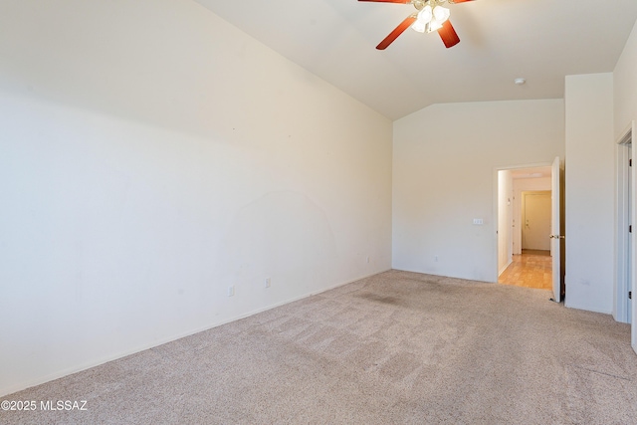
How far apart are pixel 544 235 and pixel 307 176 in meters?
9.58

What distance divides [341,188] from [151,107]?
3085 mm

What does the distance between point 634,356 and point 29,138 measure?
5.10 m

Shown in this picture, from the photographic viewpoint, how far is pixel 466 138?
5668 mm

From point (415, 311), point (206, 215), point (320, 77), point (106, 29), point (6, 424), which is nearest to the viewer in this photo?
point (6, 424)

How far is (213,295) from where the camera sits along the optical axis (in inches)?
127

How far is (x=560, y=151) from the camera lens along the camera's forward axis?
4.88 meters

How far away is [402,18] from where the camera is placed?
320 cm

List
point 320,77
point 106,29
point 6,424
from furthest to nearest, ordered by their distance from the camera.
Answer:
point 320,77 > point 106,29 > point 6,424

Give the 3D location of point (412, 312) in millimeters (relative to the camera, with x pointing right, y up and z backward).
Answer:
(1179, -1248, -3768)

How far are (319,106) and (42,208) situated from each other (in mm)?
3562

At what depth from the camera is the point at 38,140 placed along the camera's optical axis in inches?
84.6

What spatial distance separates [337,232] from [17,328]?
150 inches

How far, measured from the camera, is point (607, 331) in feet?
10.3

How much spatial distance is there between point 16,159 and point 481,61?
4752mm

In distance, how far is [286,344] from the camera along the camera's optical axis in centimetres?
282

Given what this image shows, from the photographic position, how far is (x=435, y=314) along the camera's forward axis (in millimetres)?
3693

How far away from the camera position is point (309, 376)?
2.28 m

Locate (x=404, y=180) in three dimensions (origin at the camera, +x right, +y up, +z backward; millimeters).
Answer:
(1840, 681, -6422)

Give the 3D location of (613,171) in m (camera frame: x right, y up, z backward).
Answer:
(3.53, 0.49, -3.59)

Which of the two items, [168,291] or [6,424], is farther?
[168,291]

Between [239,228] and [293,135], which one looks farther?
[293,135]

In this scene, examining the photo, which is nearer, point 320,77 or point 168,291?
point 168,291
